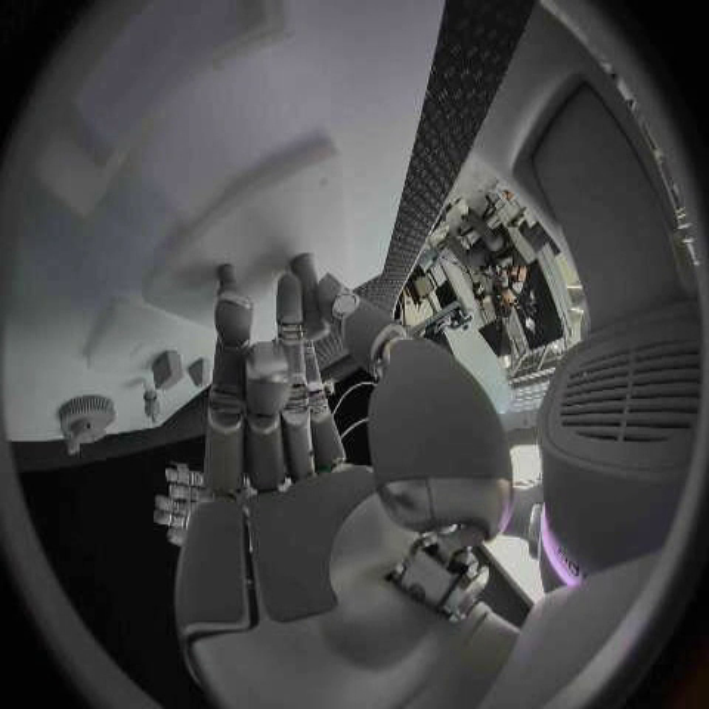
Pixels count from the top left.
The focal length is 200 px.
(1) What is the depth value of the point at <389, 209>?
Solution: 13 cm.
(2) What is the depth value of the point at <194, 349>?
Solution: 13 cm.
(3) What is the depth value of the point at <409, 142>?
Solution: 9 cm.
